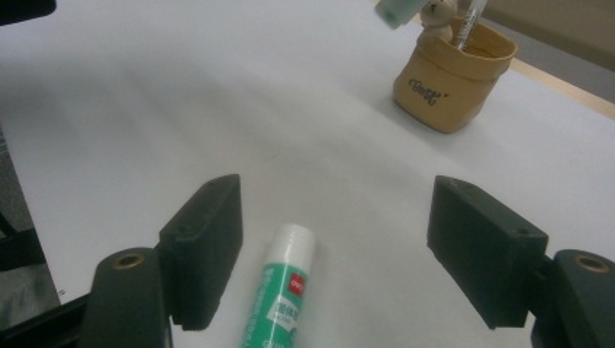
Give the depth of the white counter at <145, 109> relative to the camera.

That's 273 mm.

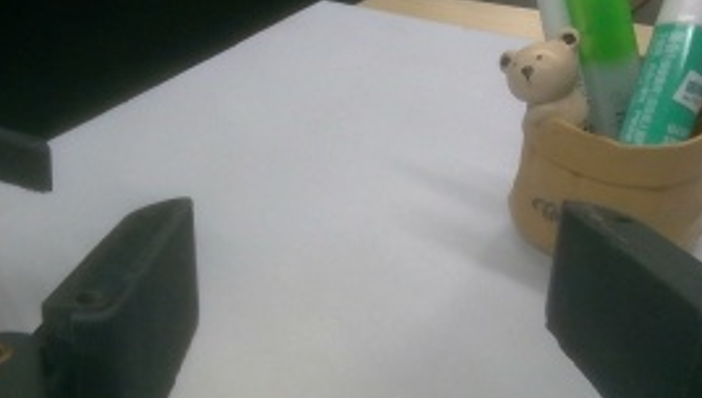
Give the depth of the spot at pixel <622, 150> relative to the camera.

That's 214 mm.

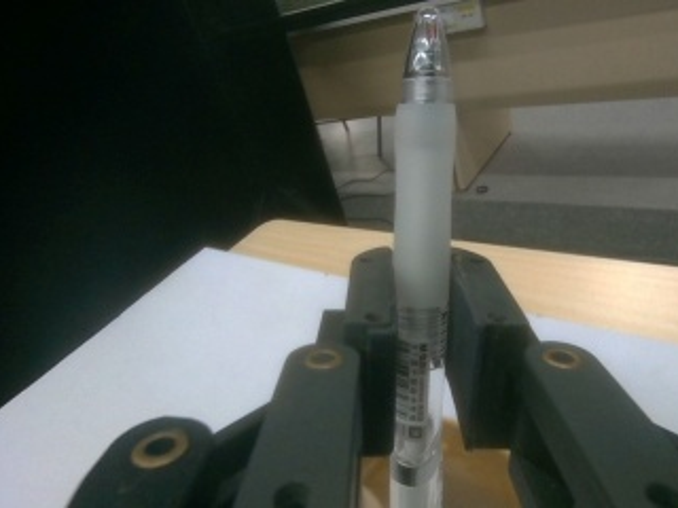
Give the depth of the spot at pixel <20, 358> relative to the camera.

That's 837 mm.

